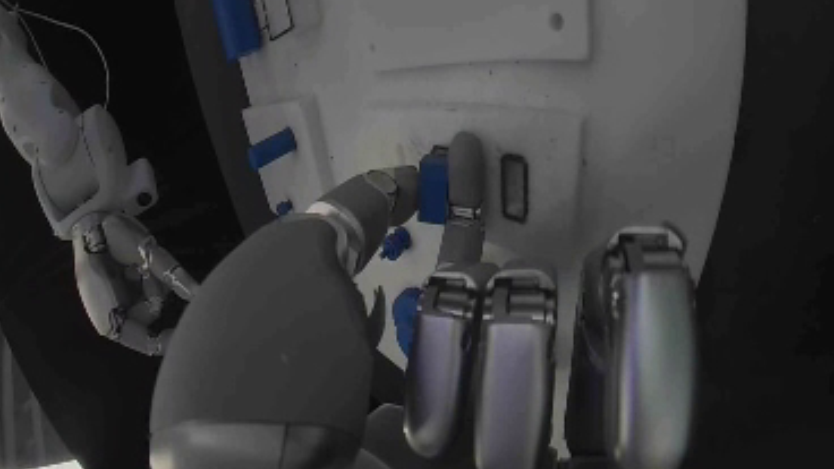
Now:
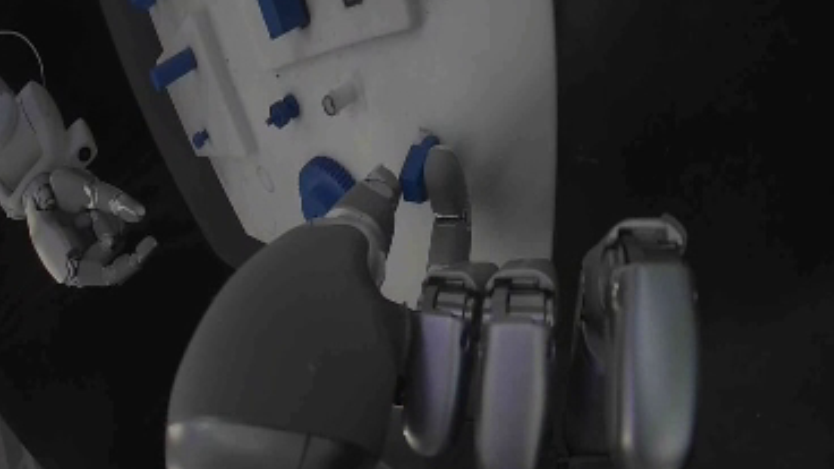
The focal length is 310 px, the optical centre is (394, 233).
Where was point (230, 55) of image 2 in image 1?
[336, 156]
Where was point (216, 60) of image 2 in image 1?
[319, 149]
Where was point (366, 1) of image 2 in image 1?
[528, 228]
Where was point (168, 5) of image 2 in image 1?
[265, 68]
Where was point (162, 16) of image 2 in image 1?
[254, 73]
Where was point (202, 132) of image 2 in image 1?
[286, 202]
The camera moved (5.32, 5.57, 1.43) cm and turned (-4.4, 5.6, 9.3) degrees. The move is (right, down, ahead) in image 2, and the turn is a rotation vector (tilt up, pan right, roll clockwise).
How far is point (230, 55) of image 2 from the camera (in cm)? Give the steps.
Same point in image 1: (336, 156)
Lens distortion: too large to triangulate
Estimated depth ≈ 20.4 cm
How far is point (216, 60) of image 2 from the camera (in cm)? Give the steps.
Same point in image 1: (319, 149)
Lens distortion: too large to triangulate
Estimated depth ≈ 20.7 cm
